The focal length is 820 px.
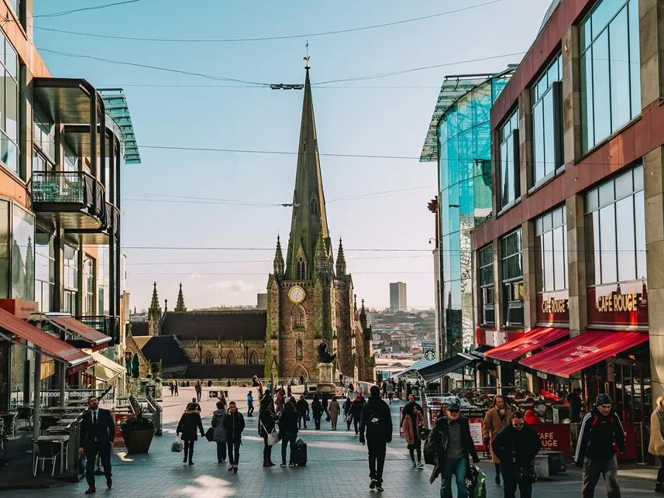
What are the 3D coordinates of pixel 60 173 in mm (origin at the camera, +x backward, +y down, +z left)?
(-23877, -2203, 7949)

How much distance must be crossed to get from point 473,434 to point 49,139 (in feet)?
61.1

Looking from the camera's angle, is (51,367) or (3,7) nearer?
(3,7)

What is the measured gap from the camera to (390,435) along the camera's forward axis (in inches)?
514

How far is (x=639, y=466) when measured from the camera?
15694 millimetres

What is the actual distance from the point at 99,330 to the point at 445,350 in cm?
2603

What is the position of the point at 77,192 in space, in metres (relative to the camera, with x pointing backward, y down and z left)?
(-24.91, -1.73, 7.79)

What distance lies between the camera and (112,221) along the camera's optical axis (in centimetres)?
3071

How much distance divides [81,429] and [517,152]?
20.9 metres

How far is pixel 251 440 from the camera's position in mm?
23976

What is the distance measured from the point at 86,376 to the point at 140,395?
98.5 inches

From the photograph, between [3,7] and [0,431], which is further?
[3,7]

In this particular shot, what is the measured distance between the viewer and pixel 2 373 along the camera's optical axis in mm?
21734

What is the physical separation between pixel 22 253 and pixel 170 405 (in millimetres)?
25774

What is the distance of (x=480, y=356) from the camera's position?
28570 mm

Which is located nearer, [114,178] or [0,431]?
[0,431]

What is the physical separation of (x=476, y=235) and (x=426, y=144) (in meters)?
17.9

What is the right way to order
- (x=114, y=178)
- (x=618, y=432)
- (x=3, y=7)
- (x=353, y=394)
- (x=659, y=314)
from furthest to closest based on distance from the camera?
(x=353, y=394)
(x=114, y=178)
(x=3, y=7)
(x=659, y=314)
(x=618, y=432)

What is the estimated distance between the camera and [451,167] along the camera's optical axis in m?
47.1

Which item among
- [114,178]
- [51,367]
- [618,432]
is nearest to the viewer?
[618,432]

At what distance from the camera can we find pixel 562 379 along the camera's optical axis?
909 inches

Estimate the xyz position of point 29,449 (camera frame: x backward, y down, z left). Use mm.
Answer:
(-17597, 4343, 6537)

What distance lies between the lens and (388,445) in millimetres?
20629
